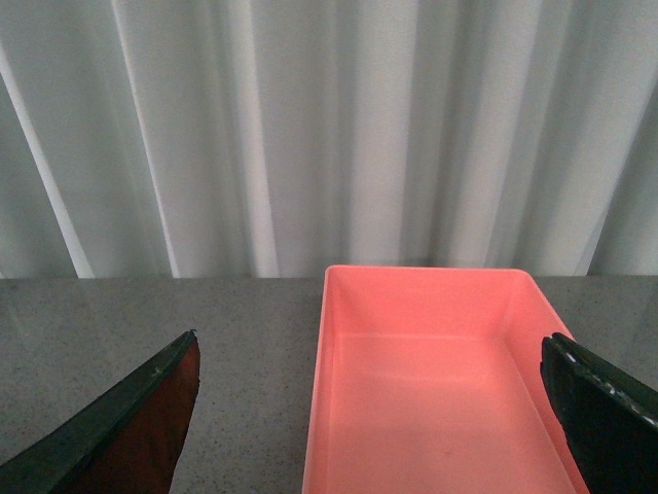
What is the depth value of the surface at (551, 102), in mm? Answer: It's about 560 mm away.
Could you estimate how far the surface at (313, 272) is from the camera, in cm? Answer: Estimated at 69.9 cm.
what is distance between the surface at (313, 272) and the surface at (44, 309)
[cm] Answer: Around 41.1 cm.
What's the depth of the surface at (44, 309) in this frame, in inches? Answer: Close to 23.8 in.
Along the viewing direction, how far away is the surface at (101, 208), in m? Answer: Roughly 0.632 m from the viewpoint.
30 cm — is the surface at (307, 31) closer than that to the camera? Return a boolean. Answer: false
